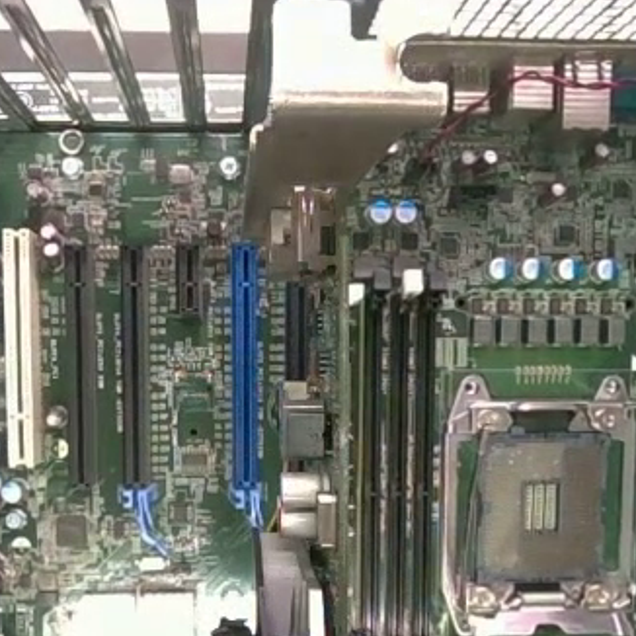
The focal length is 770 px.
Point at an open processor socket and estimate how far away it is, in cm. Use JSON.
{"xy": [541, 510], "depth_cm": 29.8}
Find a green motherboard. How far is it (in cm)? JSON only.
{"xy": [164, 432], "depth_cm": 29.1}
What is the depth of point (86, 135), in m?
0.282
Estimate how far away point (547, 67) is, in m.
0.259
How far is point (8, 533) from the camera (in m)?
0.291
